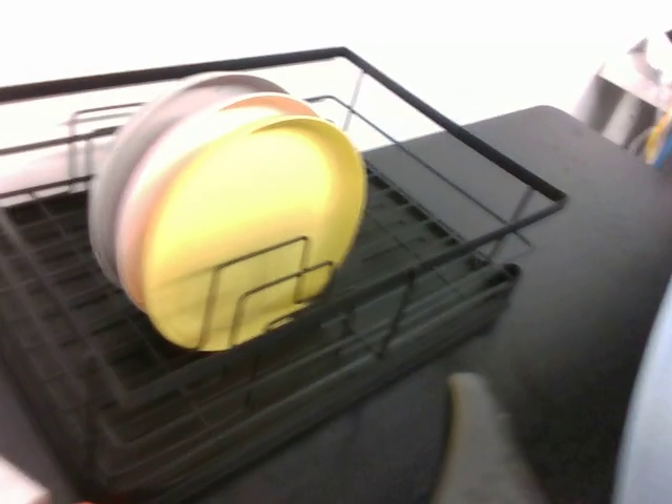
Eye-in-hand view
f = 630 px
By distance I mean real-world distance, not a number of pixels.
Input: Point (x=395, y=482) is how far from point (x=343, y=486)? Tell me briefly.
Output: Approximately 3.8 cm.
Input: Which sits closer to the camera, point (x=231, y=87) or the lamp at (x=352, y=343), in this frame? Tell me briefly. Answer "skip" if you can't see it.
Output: skip
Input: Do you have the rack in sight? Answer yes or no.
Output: yes
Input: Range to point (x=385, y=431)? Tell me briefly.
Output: Roughly 47.7 cm.
